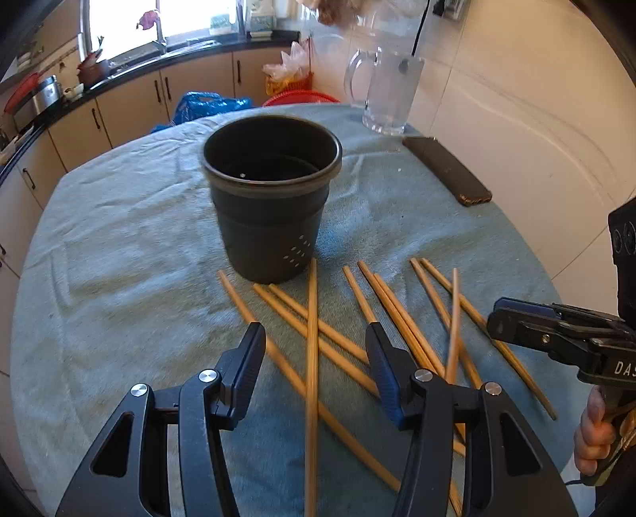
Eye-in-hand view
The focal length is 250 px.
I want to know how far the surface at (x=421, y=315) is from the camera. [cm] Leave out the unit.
18.5

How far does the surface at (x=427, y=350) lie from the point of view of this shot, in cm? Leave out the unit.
16.4

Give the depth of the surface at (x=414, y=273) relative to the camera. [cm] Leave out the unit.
20.7

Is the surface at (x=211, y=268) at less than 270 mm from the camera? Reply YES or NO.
YES.

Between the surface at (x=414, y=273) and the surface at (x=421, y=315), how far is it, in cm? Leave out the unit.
4.1

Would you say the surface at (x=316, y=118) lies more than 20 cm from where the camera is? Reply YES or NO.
YES.

